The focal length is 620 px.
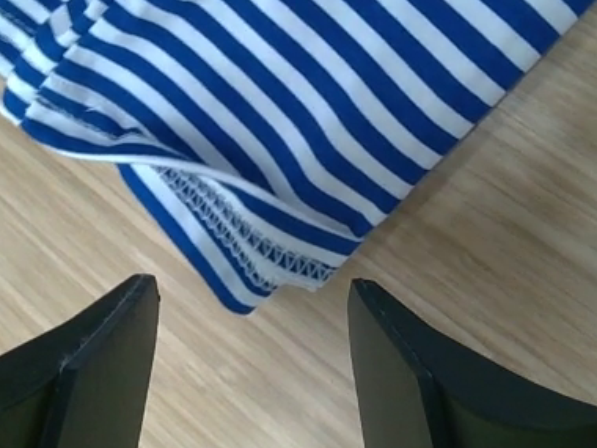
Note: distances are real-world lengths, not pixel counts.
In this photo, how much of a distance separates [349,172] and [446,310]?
1.77 inches

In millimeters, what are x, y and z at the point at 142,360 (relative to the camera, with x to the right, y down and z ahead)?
(-34, 30, 132)

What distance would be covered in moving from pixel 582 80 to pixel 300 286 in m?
0.080

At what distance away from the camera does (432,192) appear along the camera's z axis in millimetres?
155

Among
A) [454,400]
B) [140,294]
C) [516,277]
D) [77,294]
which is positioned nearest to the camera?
[454,400]

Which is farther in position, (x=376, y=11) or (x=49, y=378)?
(x=376, y=11)

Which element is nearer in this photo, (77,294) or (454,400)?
(454,400)

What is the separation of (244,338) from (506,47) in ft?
0.359

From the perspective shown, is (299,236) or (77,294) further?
(77,294)

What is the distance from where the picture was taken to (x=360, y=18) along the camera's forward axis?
139 millimetres

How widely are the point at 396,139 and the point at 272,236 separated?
0.038 meters

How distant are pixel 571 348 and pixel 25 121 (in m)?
0.141

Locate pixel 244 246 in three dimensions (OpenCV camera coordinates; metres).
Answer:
(-0.014, 0.006, 0.156)

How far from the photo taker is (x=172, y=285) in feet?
0.637

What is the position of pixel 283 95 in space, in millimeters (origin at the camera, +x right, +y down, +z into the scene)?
(-4, -31, 149)

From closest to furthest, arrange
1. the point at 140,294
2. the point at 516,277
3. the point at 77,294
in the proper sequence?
the point at 140,294 → the point at 516,277 → the point at 77,294

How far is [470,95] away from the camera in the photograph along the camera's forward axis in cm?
13.3

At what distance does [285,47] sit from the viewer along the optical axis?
146mm

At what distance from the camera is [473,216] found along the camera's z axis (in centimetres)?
15.2

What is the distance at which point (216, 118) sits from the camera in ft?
0.508

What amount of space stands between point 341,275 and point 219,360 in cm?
5.2

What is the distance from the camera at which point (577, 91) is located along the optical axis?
0.137m

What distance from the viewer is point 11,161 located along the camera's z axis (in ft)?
0.697
